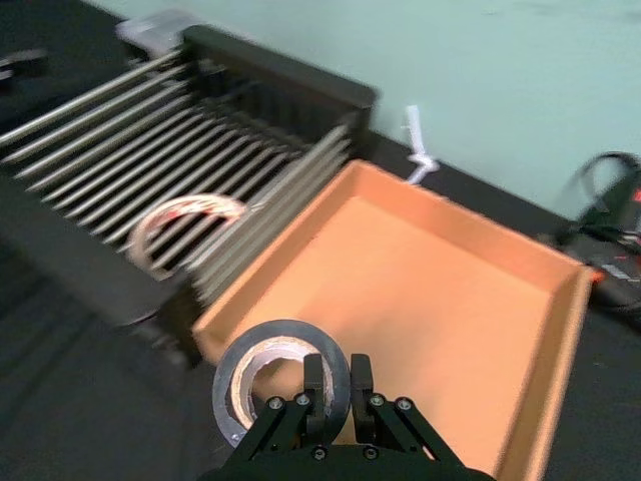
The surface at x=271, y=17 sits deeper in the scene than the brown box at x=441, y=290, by 13 cm.
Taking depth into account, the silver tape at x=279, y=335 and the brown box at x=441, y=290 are 17 cm apart.
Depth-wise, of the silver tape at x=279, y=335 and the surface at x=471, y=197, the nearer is the silver tape at x=279, y=335.
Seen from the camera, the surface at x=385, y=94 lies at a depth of 41 cm.
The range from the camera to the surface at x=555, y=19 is 29 cm.
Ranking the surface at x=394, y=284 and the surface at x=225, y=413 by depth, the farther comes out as the surface at x=394, y=284.
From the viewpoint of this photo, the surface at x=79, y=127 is 33 cm away.
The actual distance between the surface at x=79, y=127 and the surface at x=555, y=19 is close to 38 cm.
